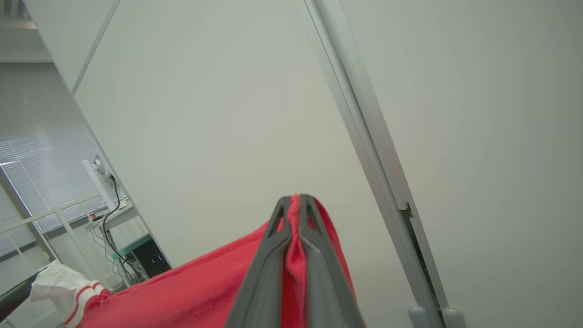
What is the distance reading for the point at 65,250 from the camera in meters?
2.214

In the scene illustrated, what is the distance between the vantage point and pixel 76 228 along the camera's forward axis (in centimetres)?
230.2

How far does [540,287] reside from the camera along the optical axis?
1.113 feet

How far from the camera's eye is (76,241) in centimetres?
230.9
